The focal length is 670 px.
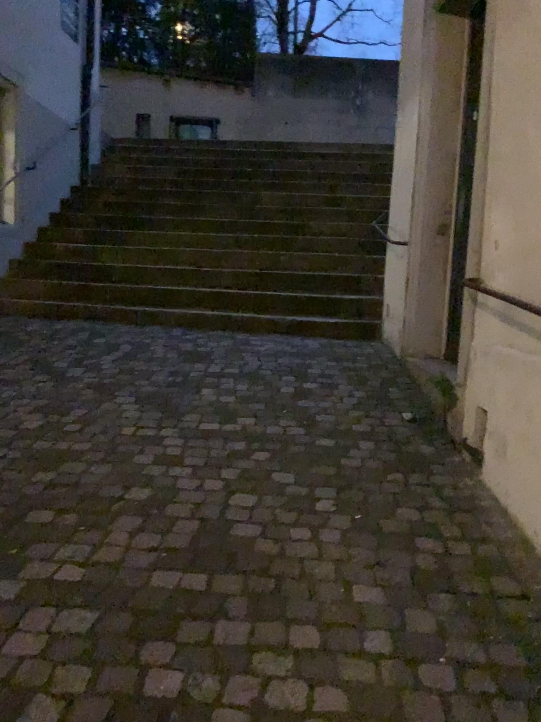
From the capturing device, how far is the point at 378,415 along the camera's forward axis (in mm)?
3446

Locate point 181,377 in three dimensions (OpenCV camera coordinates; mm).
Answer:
(-520, 93, 3944)

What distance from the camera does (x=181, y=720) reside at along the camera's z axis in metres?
1.47

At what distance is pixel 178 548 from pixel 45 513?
0.53 metres

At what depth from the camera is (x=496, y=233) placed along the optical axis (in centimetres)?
267

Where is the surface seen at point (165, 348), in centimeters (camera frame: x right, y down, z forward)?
(-71, -9, 456)

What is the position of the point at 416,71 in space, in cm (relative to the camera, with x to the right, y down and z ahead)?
(91, -179, 415)

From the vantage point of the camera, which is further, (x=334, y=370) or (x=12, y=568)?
(x=334, y=370)

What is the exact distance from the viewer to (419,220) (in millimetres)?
4138

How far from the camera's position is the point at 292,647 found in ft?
5.61

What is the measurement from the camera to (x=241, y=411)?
11.2 feet

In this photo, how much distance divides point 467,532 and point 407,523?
0.20m

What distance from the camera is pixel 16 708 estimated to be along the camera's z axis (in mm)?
1496

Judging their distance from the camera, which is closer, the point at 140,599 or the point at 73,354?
the point at 140,599

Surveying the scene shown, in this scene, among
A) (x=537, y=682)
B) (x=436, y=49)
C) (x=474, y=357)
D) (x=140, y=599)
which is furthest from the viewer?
(x=436, y=49)

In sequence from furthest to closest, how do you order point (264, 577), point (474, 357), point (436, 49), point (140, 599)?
1. point (436, 49)
2. point (474, 357)
3. point (264, 577)
4. point (140, 599)

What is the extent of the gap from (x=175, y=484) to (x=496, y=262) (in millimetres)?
1538

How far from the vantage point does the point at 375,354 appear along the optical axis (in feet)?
14.8

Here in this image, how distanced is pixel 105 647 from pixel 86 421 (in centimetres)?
165

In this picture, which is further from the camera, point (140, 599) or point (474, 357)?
point (474, 357)

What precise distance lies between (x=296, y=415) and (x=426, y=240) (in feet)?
4.89

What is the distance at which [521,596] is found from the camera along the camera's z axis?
1978 millimetres

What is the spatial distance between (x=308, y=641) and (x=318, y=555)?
0.42 metres
